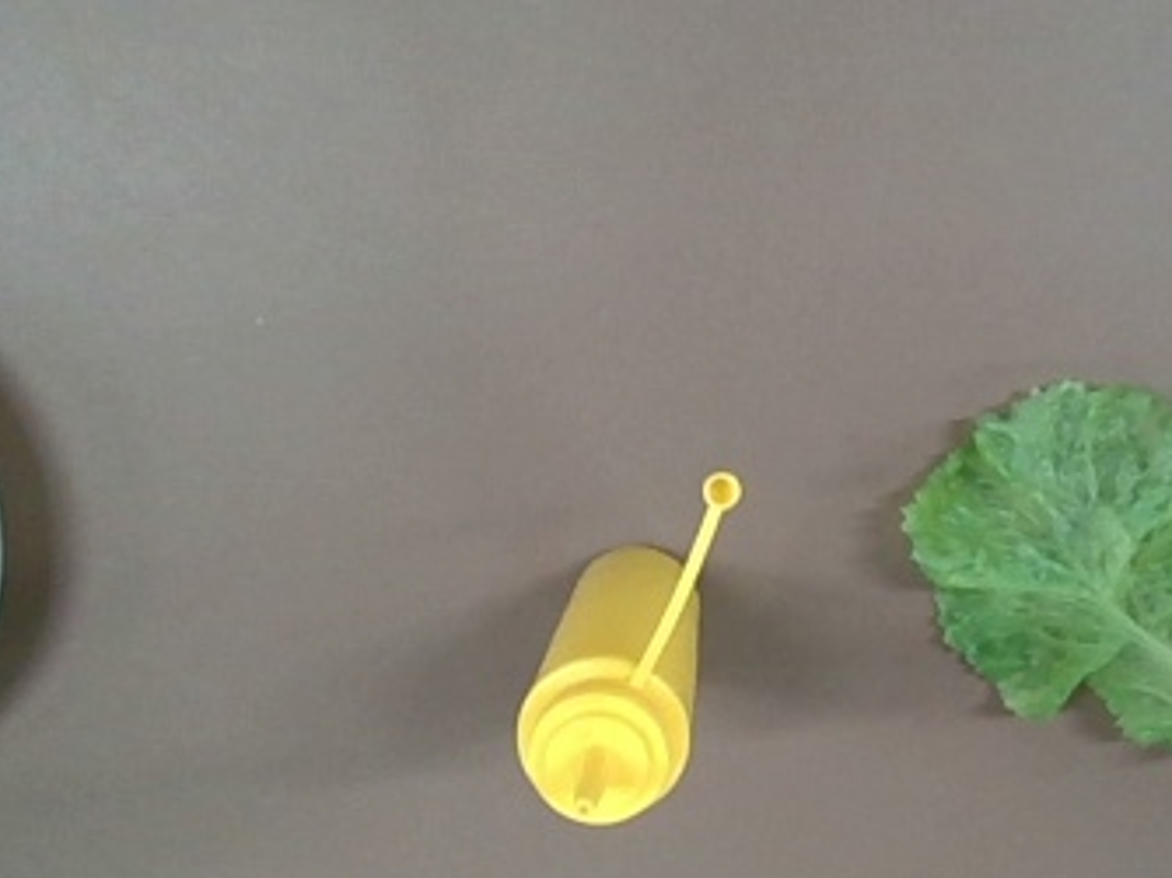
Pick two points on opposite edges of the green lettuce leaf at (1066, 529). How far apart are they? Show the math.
Real span: about 13.8 cm
Edge pixels: (1014, 407), (1159, 745)
Span in the image = sqrt((1159 - 1014)^2 + (745 - 407)^2) = 368 px
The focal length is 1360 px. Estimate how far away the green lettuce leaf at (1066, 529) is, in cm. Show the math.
Depth = focal length * real span / span in the image = 1360 * 13.8 / 368 = 51.0 cm
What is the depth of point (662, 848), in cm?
53.0
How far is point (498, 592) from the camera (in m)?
0.506
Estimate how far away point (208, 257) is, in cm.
47.7
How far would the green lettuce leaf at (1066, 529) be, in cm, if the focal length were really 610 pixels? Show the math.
Depth = focal length * real span / span in the image = 610 * 13.8 / 368 = 22.9 cm
